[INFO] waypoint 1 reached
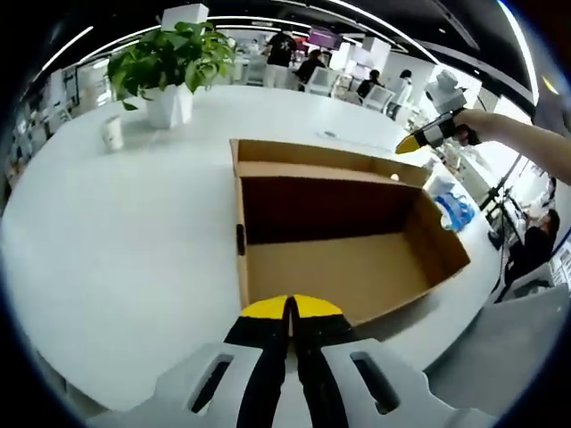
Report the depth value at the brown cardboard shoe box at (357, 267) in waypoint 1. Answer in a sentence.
The scene depth at the brown cardboard shoe box at (357, 267) in waypoint 1 is 9.6 in.

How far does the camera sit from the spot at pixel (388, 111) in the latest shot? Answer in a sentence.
Seen from the camera, the spot at pixel (388, 111) in the latest shot lies at a depth of 114.0 in.

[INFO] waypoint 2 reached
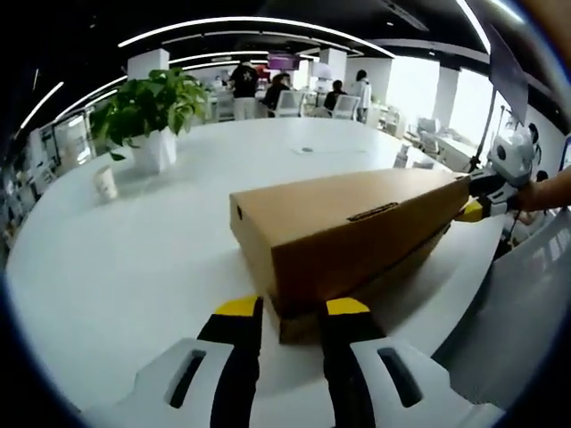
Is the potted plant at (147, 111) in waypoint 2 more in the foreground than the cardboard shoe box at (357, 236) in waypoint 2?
no

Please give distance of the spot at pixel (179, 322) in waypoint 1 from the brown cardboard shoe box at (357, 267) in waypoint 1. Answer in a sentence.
The distance separating the spot at pixel (179, 322) in waypoint 1 and the brown cardboard shoe box at (357, 267) in waypoint 1 is roughly 9.3 in.

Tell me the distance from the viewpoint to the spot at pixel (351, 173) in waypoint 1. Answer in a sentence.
The camera sees the spot at pixel (351, 173) in waypoint 1 at a depth of 14.3 in.

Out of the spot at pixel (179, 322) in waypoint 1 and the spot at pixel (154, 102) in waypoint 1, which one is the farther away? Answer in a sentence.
Looking at the spot at pixel (179, 322) in waypoint 1 and the spot at pixel (154, 102) in waypoint 1, the one further back is the spot at pixel (154, 102) in waypoint 1.

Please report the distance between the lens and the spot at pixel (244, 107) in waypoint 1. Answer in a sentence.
The camera is separated from the spot at pixel (244, 107) in waypoint 1 by 22.8 in.

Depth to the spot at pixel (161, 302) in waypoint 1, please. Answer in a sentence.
Measured from the camera, the spot at pixel (161, 302) in waypoint 1 is 6.3 in away.

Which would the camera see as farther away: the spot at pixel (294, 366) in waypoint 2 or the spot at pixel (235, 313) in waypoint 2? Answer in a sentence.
Seen from the camera, of the spot at pixel (294, 366) in waypoint 2 and the spot at pixel (235, 313) in waypoint 2 the further one is the spot at pixel (294, 366) in waypoint 2.

